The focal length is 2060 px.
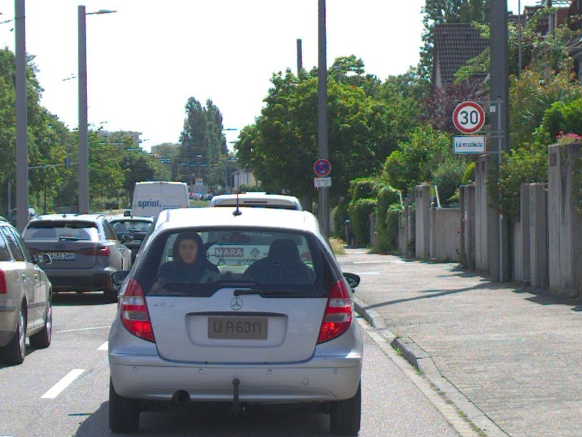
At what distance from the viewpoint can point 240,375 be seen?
13.4 m

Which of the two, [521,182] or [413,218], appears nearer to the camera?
[521,182]

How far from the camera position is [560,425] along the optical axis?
1489 cm

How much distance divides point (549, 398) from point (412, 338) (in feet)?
22.8

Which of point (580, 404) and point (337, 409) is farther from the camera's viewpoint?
point (580, 404)

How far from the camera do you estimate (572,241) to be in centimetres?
3347

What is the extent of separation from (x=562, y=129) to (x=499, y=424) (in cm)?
2491

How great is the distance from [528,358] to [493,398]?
338cm

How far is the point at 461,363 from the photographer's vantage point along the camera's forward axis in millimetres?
20437

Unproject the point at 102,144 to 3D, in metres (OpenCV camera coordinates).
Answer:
(-6.87, -2.66, 75.02)

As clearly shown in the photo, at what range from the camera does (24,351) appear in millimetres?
20013

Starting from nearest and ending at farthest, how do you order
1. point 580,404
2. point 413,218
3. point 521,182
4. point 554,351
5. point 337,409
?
point 337,409 < point 580,404 < point 554,351 < point 521,182 < point 413,218

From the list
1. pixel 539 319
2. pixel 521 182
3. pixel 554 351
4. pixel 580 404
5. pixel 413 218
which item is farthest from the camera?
pixel 413 218

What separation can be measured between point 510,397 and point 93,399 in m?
3.45

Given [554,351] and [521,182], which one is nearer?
[554,351]

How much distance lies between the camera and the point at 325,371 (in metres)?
13.4

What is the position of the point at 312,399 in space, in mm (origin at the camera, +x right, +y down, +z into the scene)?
(137, 1170, 13405)

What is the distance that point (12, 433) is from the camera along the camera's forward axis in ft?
46.8

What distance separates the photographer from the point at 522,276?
38677 millimetres

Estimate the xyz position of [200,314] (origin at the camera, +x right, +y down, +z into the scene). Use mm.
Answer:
(-592, 621, 13462)

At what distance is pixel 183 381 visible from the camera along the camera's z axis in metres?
13.4

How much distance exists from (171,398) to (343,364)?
3.74 feet

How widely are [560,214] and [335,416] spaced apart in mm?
22506
